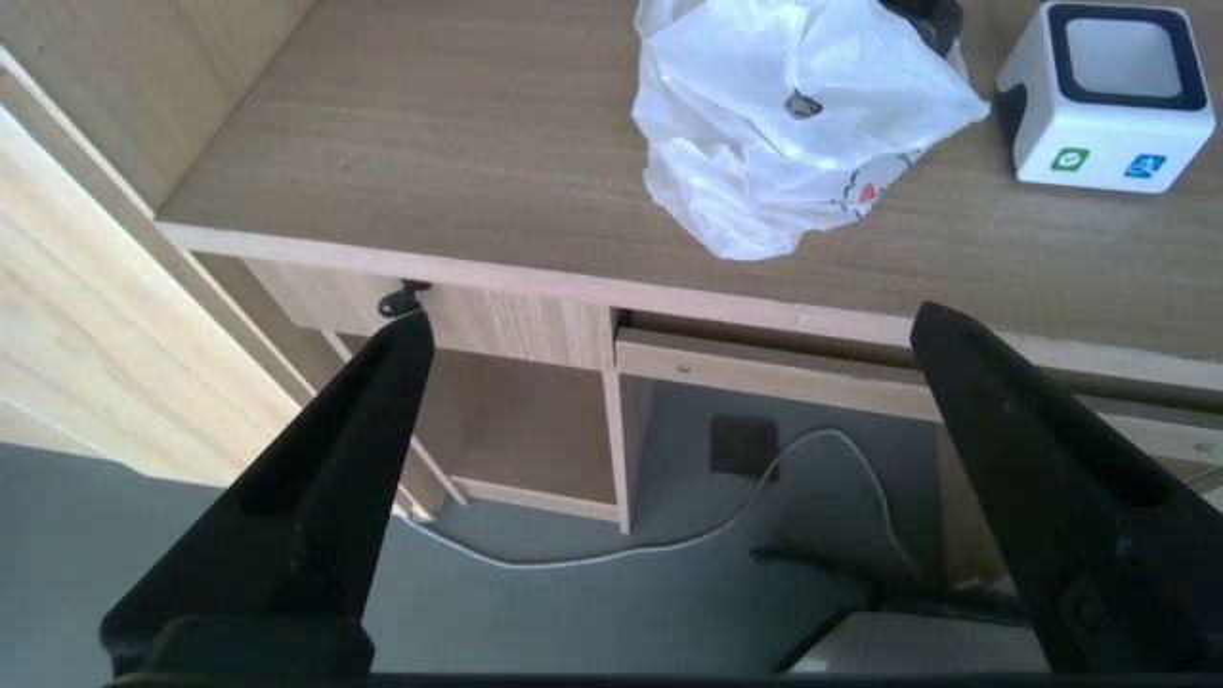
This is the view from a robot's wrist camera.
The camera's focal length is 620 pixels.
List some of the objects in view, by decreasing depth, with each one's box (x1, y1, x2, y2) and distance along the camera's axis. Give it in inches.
black object: [709, 415, 782, 482], 42.6 in
black object: [376, 279, 432, 319], 17.6 in
white plastic bag: [633, 0, 990, 260], 13.4 in
black object: [101, 304, 1223, 686], 2.9 in

